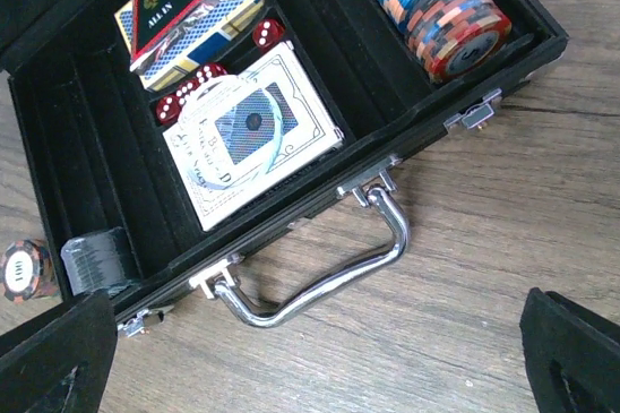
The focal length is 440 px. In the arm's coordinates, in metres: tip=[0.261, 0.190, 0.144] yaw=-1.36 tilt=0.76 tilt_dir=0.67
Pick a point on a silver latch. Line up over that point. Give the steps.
Silver latch: pixel (476, 117)
Going straight down, the gripper lands at: (424, 288)
Gap right in the image: about 0.031 m
Gap up in the image: about 0.072 m
Image right, in the arm's axes = (cos(yaw), sin(yaw)) = (cos(-1.36), sin(-1.36)) = (0.209, -0.978)
Image up, in the arm's axes = (-sin(yaw), cos(yaw)) = (0.978, 0.209)
Move = gap right * image right + gap up * image up = 0.031 * (0.209, -0.978) + 0.072 * (0.978, 0.209) = (0.077, -0.015) m
New position = tip + move = (0.261, 0.190) + (0.077, -0.015) = (0.338, 0.175) m
Length of the move = sqrt(0.077^2 + (-0.015)^2) = 0.078 m
Lined up before the move (within 0.02 m)? 0.078 >= 0.02, so no
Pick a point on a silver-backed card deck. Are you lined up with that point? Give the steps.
Silver-backed card deck: pixel (310, 134)
Going straight down, the gripper lands at: (424, 288)
Gap right in the image: about -0.046 m
Gap up in the image: about 0.073 m
Image right, in the arm's axes = (cos(yaw), sin(yaw)) = (cos(-1.36), sin(-1.36)) = (0.209, -0.978)
Image up, in the arm's axes = (-sin(yaw), cos(yaw)) = (0.978, 0.209)
Move = gap right * image right + gap up * image up = -0.046 * (0.209, -0.978) + 0.073 * (0.978, 0.209) = (0.062, 0.060) m
New position = tip + move = (0.261, 0.190) + (0.062, 0.060) = (0.323, 0.250) m
Length of the move = sqrt(0.062^2 + 0.060^2) = 0.086 m
Lined up (within 0.02 m)? 0.086 >= 0.02, so no
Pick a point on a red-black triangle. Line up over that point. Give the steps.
Red-black triangle: pixel (165, 0)
Going straight down, the gripper lands at: (424, 288)
Gap right in the image: about -0.133 m
Gap up in the image: about 0.161 m
Image right, in the arm's axes = (cos(yaw), sin(yaw)) = (cos(-1.36), sin(-1.36)) = (0.209, -0.978)
Image up, in the arm's axes = (-sin(yaw), cos(yaw)) = (0.978, 0.209)
Move = gap right * image right + gap up * image up = -0.133 * (0.209, -0.978) + 0.161 * (0.978, 0.209) = (0.130, 0.164) m
New position = tip + move = (0.261, 0.190) + (0.130, 0.164) = (0.391, 0.354) m
Length of the move = sqrt(0.130^2 + 0.164^2) = 0.209 m
Lined up before the move (within 0.02 m)? 0.209 >= 0.02, so no
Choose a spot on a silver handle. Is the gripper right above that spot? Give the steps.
Silver handle: pixel (258, 317)
Going straight down, the gripper lands at: (424, 288)
Gap right in the image: about -0.083 m
Gap up in the image: about -0.016 m
Image right, in the arm's axes = (cos(yaw), sin(yaw)) = (cos(-1.36), sin(-1.36)) = (0.209, -0.978)
Image up, in the arm's axes = (-sin(yaw), cos(yaw)) = (0.978, 0.209)
Move = gap right * image right + gap up * image up = -0.083 * (0.209, -0.978) + (-0.016) * (0.978, 0.209) = (-0.033, 0.078) m
New position = tip + move = (0.261, 0.190) + (-0.033, 0.078) = (0.228, 0.268) m
Length of the move = sqrt((-0.033)^2 + 0.078^2) = 0.085 m
Lined up (within 0.02 m)? 0.085 >= 0.02, so no
